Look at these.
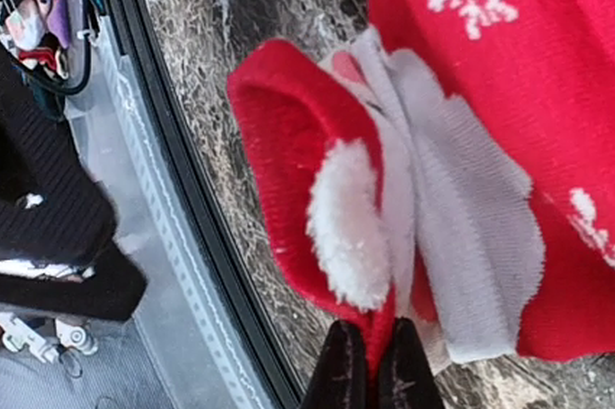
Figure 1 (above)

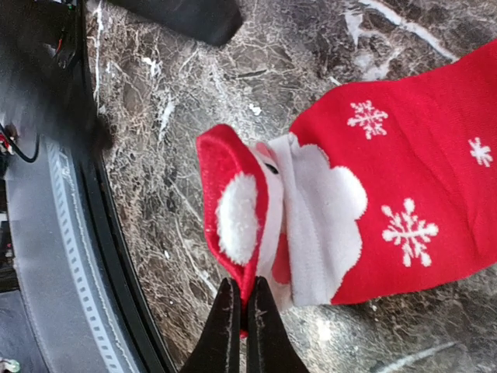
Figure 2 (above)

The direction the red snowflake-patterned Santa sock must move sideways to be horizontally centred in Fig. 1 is left.
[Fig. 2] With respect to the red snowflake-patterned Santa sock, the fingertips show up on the left side of the frame.
